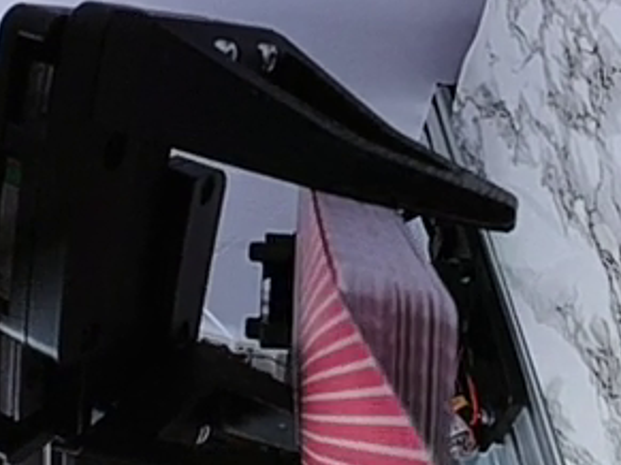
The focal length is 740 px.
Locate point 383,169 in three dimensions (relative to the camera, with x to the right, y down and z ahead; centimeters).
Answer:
(1.3, -1.1, 12.8)

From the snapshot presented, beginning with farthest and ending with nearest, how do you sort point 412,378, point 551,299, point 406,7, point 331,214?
point 406,7
point 551,299
point 331,214
point 412,378

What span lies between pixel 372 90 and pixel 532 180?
0.245 metres

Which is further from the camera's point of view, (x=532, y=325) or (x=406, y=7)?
(x=406, y=7)

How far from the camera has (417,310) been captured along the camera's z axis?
0.286 feet

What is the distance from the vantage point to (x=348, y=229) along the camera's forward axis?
111mm

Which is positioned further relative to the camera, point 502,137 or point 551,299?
point 502,137

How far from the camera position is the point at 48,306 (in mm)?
138

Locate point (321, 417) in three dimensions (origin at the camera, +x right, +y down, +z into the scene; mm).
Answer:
(1, 28, 112)

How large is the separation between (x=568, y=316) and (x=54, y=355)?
0.956ft

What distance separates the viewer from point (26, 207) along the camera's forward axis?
13.5cm

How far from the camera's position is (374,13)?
1.907ft

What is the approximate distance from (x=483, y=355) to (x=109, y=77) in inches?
14.50

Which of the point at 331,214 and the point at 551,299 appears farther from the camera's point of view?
the point at 551,299

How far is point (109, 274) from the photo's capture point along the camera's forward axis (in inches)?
6.04

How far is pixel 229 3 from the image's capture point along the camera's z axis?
1.871 feet

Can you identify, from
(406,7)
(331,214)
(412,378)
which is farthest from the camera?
(406,7)

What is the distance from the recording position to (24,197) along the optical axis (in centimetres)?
13.5

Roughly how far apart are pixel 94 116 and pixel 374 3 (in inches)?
19.17

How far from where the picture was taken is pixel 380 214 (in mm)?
123

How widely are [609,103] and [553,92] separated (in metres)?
0.065

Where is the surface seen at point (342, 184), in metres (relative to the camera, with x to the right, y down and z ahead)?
(0.006, -0.008, 0.129)

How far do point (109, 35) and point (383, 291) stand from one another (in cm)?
6.9
